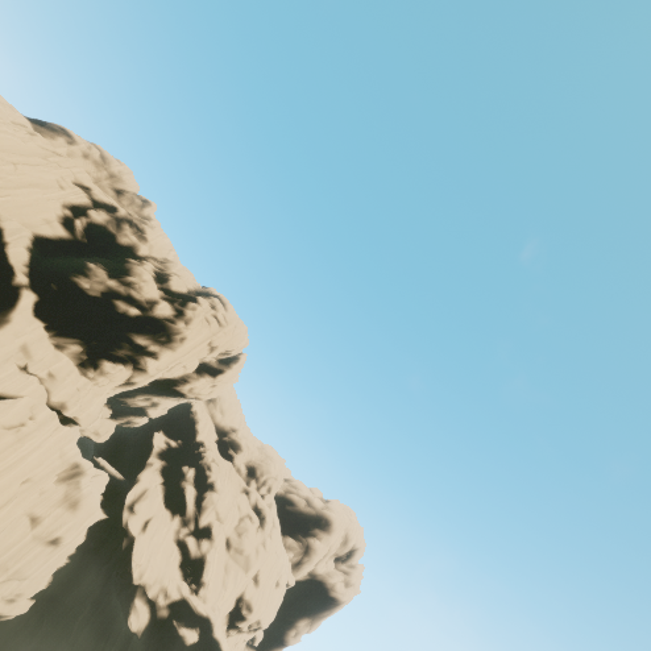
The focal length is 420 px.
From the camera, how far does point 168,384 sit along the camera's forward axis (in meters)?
46.0

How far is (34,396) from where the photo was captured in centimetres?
3213

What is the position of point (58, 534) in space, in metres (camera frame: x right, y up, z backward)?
(-21.99, -17.18, -35.15)

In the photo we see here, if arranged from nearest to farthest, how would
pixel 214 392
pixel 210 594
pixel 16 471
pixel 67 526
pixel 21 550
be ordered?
pixel 16 471, pixel 21 550, pixel 67 526, pixel 210 594, pixel 214 392

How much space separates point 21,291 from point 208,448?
33497 millimetres

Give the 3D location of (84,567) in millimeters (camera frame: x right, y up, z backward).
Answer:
(-22182, -22230, -39154)

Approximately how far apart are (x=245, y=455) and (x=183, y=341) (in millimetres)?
31072

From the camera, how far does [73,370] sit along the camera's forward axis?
118 ft

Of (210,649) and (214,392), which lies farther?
(214,392)

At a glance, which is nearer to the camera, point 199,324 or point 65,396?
point 65,396

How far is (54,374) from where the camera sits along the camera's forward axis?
34538 mm

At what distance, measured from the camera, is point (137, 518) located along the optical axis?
43431mm

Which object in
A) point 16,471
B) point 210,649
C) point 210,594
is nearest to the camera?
point 16,471

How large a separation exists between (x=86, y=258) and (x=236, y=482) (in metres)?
36.3

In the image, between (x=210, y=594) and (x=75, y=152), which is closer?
(x=210, y=594)

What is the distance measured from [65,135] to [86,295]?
24.3 m

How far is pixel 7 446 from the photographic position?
29042 mm

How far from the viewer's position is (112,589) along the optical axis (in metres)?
40.2

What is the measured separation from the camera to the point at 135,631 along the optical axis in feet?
122

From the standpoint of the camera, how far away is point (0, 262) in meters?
34.7

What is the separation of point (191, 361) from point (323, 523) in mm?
45477

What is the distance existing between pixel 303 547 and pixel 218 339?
4520 cm

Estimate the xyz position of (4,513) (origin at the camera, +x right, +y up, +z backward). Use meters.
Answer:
(-22.32, -13.06, -29.90)
